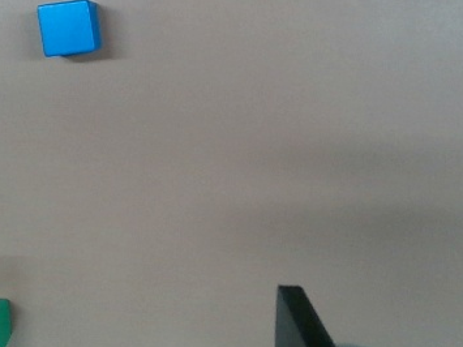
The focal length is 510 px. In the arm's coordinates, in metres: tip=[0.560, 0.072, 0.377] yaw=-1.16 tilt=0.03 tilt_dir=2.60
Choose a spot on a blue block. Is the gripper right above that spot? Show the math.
Blue block: pixel (68, 24)
Where the gripper would land: (161, 122)
Error right in the image ≈ -0.085 m
Error up in the image ≈ 0.103 m
Image right, in the arm's axes = (cos(yaw), sin(yaw)) = (cos(-1.16), sin(-1.16)) = (0.399, -0.917)
Image up, in the arm's axes = (-sin(yaw), cos(yaw)) = (0.917, 0.399)
Move = error right * image right + error up * image up = -0.085 * (0.399, -0.917) + 0.103 * (0.917, 0.399) = (0.061, 0.119) m
Goal = tip + move = (0.560, 0.072) + (0.061, 0.119) = (0.621, 0.191) m
Distance to move = sqrt(0.061^2 + 0.119^2) = 0.134 m
Lined up (within 0.02 m)? 0.134 >= 0.02, so no
